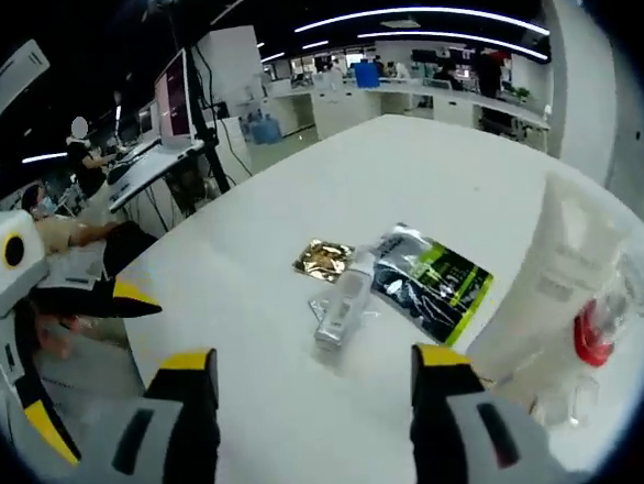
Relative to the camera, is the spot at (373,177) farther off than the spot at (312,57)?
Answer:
No.
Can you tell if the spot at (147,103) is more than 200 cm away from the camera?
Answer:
No.
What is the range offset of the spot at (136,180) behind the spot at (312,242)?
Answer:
5.7 cm.
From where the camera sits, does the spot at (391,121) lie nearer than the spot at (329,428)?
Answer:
No.
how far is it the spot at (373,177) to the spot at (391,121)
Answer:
53.9 cm.
